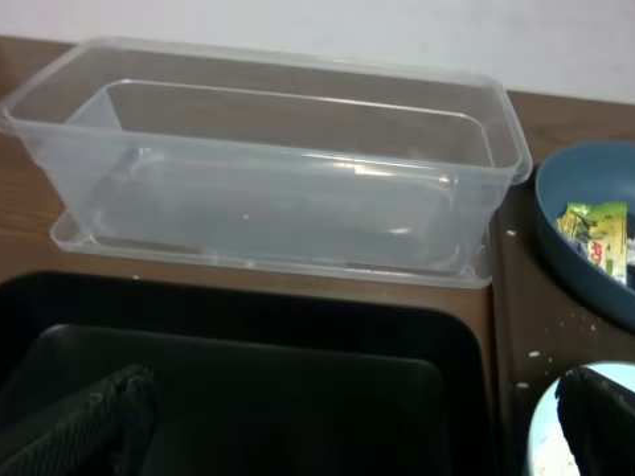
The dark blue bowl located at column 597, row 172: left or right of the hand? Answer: Pretty sure it's right.
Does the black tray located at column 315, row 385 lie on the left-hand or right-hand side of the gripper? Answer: For the black tray, it's left.
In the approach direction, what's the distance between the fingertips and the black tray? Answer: It's 11.7 cm.
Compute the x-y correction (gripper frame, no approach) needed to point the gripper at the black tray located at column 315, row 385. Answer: Aligning the claw with the black tray located at column 315, row 385 in the end effector's frame takes 2.4 cm to the left and 11.5 cm down.
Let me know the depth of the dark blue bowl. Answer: About 38.5 cm.
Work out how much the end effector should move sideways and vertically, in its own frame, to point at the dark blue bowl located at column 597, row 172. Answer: Go 21.6 cm to the right and 4.3 cm down.
